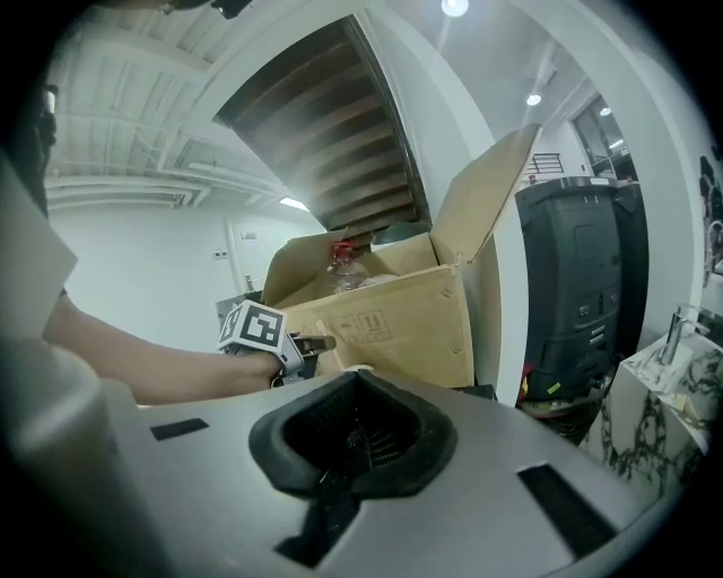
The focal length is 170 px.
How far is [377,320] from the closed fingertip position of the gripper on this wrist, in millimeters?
210

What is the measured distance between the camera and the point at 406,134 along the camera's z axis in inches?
54.07

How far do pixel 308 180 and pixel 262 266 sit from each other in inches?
67.97

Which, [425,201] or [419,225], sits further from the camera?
[425,201]

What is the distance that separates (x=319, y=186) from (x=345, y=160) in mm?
430

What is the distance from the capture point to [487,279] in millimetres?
501

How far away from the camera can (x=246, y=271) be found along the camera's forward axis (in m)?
2.422

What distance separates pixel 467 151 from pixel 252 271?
2.950 m

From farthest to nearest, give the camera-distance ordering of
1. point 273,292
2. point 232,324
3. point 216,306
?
point 216,306 > point 273,292 > point 232,324

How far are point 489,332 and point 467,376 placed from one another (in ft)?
1.166

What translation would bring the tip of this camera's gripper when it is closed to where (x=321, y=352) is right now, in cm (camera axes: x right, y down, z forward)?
(-5.7, 6.5, 17.8)

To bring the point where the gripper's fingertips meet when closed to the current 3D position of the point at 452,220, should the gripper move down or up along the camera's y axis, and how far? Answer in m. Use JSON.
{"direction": "up", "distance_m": 0.223}

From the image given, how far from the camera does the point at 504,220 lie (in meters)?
0.374

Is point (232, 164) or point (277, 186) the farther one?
point (277, 186)

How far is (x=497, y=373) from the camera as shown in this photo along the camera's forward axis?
1.541ft

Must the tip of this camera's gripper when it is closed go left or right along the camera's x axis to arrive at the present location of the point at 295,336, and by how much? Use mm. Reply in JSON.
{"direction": "left", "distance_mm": 91}

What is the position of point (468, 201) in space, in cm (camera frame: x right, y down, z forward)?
(24.5, -18.7, 31.8)

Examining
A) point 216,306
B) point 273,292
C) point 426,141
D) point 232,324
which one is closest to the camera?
point 232,324

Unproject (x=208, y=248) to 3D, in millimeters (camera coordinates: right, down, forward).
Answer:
(-2054, -503, 1884)

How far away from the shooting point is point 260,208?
2757 millimetres

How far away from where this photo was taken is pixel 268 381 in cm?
19.0

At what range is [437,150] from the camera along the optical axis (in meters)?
0.716

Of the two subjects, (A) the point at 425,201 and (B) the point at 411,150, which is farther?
(A) the point at 425,201

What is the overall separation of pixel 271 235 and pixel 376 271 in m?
2.883

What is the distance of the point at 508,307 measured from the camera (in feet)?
1.357

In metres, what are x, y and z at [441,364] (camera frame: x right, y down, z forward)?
(0.166, 0.157, 0.303)

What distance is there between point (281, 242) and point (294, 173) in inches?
72.49
